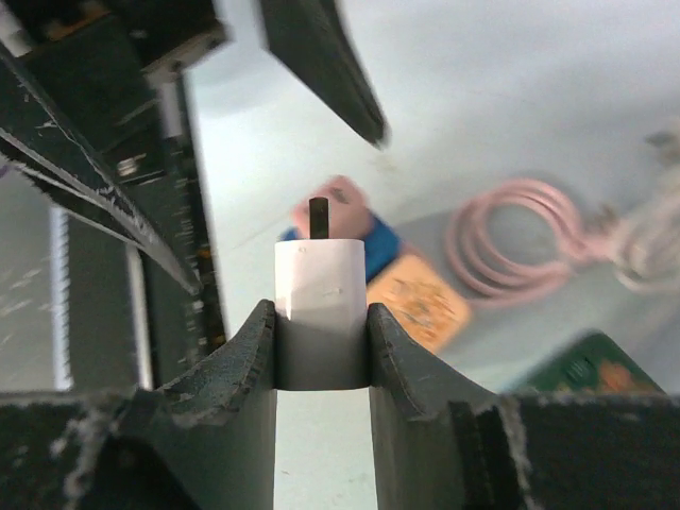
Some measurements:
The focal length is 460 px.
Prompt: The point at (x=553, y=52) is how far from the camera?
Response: Around 43.6 cm

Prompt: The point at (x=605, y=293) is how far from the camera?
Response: Around 35.5 cm

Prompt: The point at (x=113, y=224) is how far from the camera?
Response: Around 17.3 cm

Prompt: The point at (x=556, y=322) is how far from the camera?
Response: Around 35.1 cm

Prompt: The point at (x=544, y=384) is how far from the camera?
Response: Around 25.6 cm

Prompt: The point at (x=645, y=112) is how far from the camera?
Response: Around 40.5 cm

